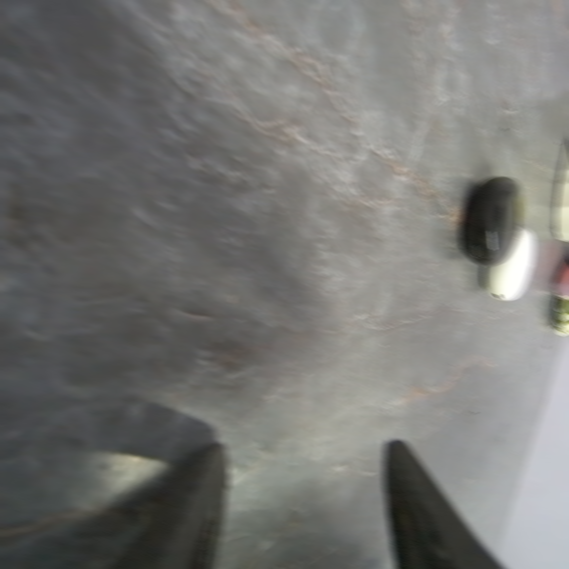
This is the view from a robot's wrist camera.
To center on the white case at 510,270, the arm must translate right.
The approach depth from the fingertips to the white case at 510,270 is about 13.5 centimetres.
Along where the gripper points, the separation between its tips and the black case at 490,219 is 10.9 centimetres.
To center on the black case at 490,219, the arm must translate right.
